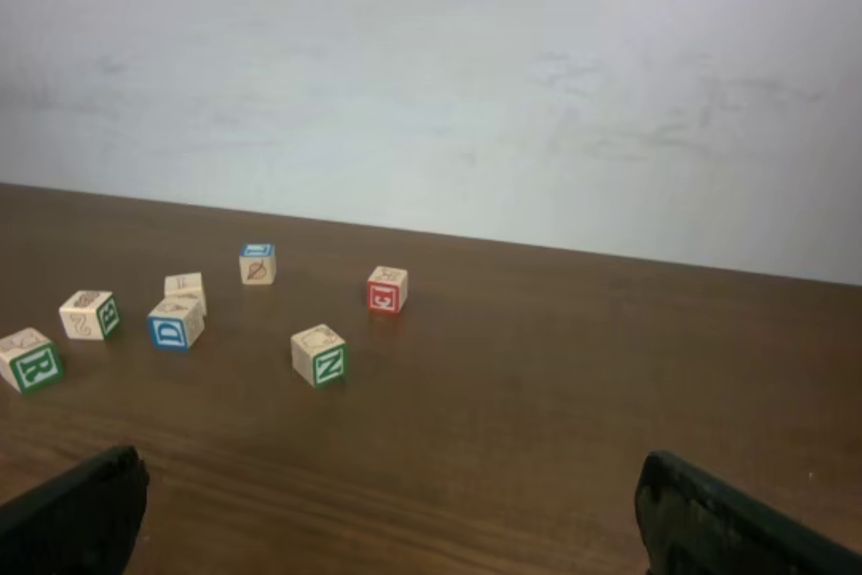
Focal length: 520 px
With a tolerance of 2 inches, is the gripper pointed at the red-framed block seen at (x=385, y=288)? Write 1 for yes and 0 for no.
0
How far from the camera would you say the red-framed block seen at (x=385, y=288) is (inches)? No need to be exact.
18 inches
